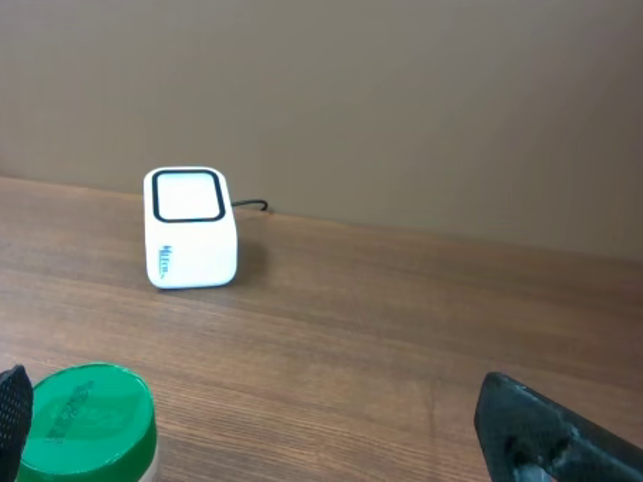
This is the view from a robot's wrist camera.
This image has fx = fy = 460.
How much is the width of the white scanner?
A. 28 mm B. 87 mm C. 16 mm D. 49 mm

B. 87 mm

